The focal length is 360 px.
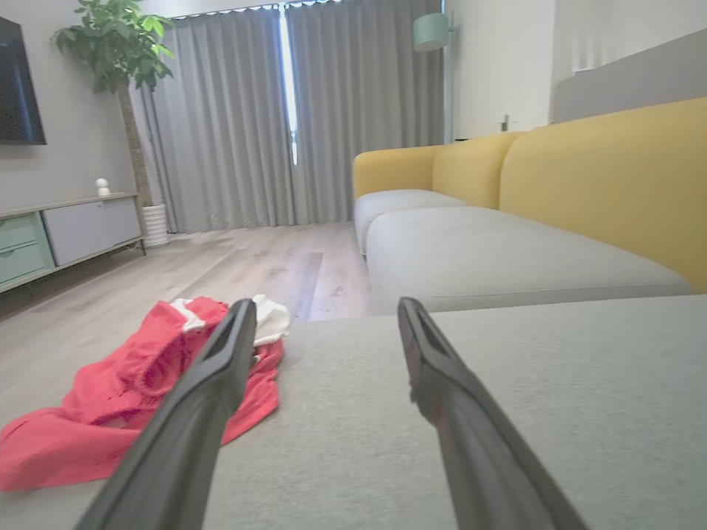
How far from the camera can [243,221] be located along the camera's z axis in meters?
3.826

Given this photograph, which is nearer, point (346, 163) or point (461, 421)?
point (461, 421)

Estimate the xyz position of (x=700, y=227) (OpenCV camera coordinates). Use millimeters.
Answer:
(687, -75, 741)

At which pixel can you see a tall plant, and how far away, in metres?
(118, 43), 2.567 metres

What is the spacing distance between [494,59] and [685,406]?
267.0 cm

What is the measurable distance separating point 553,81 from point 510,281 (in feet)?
5.146

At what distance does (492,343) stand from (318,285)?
4.913 feet

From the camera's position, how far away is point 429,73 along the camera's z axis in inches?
140.36

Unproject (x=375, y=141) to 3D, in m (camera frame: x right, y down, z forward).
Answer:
(0.213, -1.237, 3.691)

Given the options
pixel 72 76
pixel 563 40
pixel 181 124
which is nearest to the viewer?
pixel 563 40

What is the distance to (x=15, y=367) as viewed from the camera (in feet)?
3.726

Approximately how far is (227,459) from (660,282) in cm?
82.1

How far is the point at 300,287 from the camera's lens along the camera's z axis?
1829 mm

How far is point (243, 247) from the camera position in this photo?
112.24 inches

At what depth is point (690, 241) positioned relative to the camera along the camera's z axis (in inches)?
29.89

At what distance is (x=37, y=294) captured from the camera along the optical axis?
1921mm

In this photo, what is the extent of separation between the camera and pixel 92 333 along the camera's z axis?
4.536 ft

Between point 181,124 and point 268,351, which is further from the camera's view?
point 181,124
